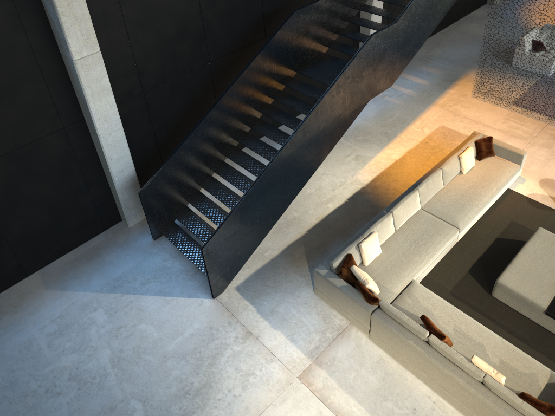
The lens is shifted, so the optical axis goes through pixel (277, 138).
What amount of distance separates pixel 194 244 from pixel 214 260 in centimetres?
119

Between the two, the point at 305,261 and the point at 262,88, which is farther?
the point at 262,88

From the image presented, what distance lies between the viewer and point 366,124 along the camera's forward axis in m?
10.8

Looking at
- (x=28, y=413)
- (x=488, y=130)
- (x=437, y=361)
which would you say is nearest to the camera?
(x=437, y=361)

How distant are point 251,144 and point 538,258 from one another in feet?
16.0

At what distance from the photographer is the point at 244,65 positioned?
9421 mm

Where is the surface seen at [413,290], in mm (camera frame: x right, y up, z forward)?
(1917, -2148, 6714)

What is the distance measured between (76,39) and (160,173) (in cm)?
249

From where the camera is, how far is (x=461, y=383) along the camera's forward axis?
214 inches

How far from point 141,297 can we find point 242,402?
2345 millimetres

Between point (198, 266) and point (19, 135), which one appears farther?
point (198, 266)

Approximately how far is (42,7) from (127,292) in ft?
14.5

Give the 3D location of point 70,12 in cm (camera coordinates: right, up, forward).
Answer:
(-272, 166, 626)

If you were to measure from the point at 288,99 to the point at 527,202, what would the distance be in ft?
15.3

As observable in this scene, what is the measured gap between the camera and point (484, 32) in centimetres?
1430

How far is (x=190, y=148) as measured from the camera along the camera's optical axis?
8.10 m

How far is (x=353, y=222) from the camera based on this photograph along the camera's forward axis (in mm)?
8375

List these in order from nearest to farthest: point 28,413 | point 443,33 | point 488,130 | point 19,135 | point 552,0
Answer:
point 28,413 → point 19,135 → point 488,130 → point 443,33 → point 552,0

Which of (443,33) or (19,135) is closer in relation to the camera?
(19,135)

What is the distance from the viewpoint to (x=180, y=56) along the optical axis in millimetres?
8287

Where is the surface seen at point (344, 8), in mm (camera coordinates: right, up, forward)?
(1338, 2593, 9507)

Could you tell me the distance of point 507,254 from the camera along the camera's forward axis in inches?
298

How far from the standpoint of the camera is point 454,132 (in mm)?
10324
